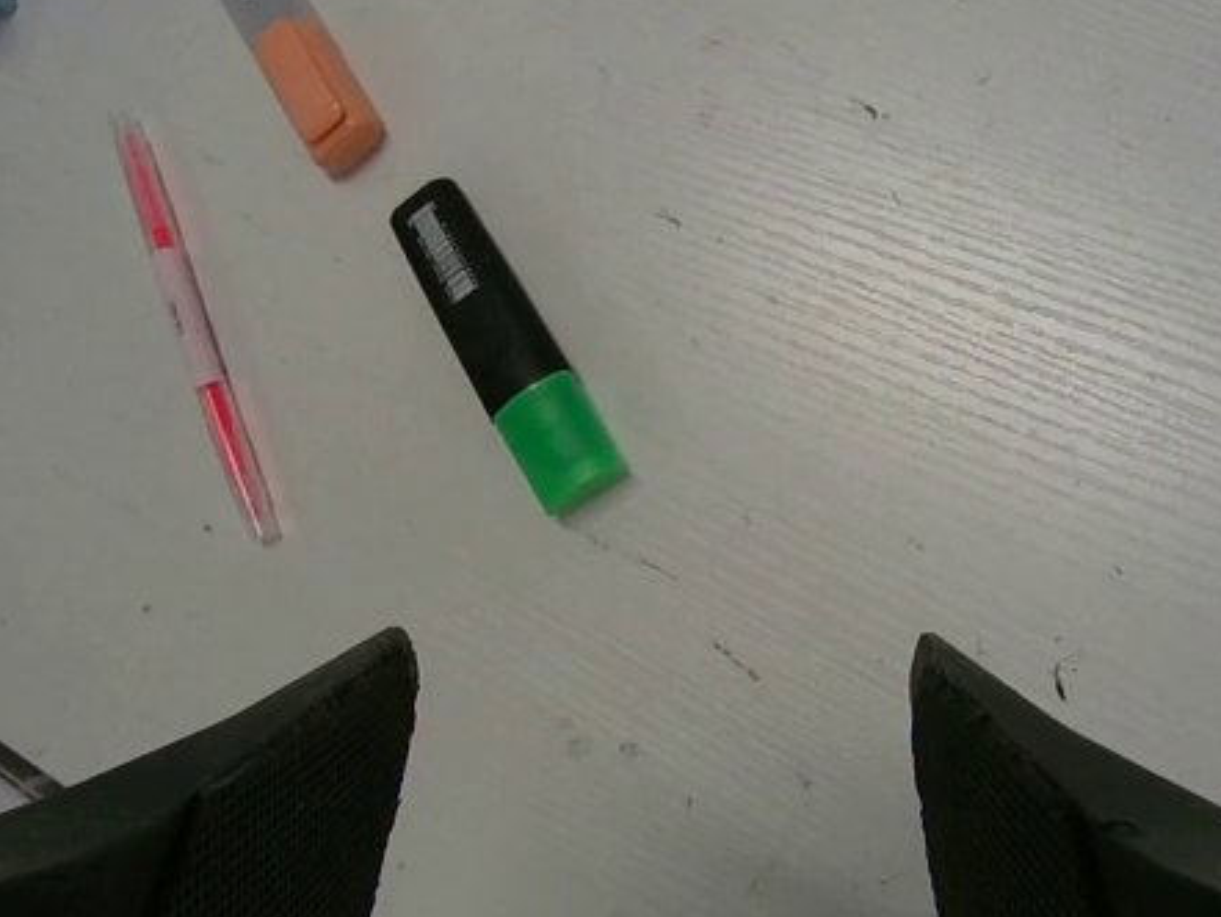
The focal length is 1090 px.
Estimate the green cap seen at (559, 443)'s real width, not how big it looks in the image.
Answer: 1.0 in
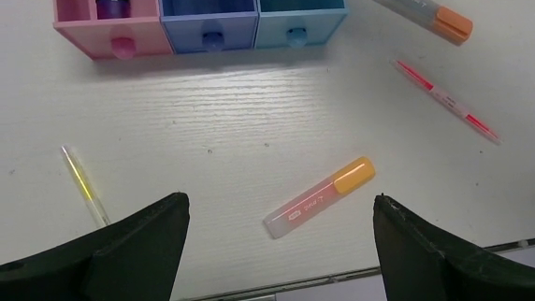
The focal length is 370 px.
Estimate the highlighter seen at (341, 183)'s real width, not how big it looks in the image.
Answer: 0.9 in
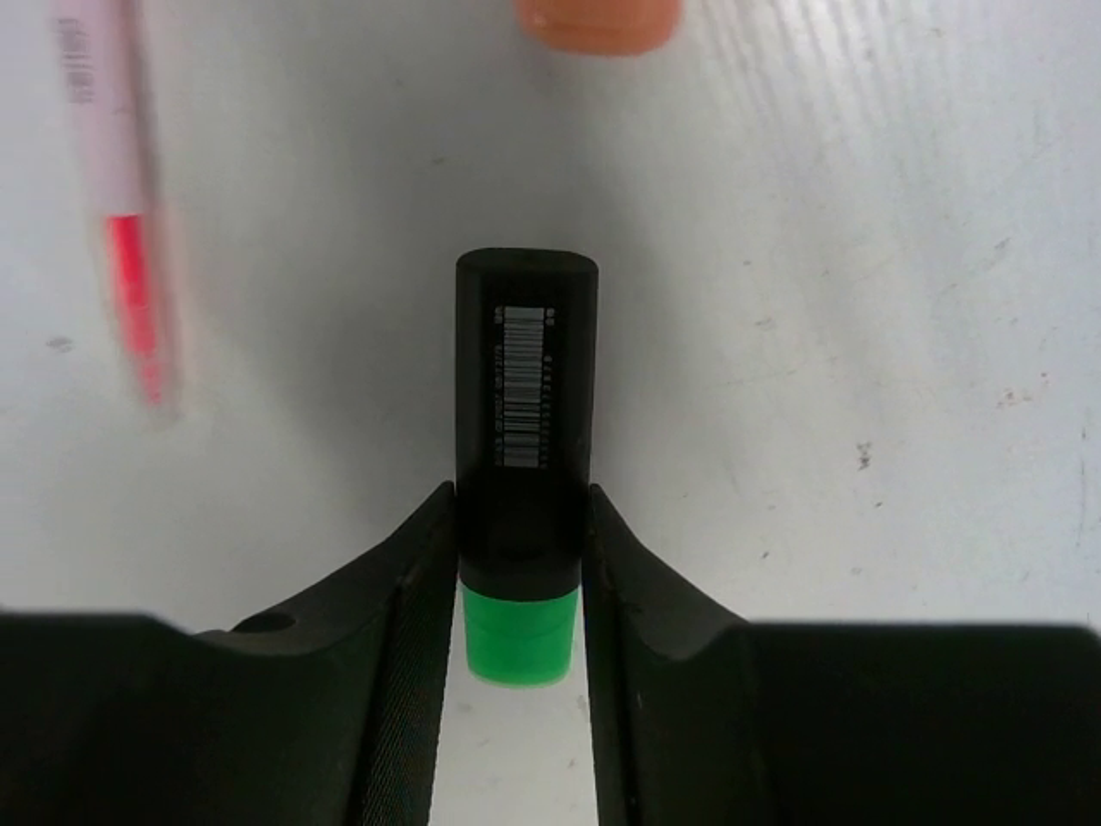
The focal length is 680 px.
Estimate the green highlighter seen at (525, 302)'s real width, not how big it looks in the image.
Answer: 1.0 in
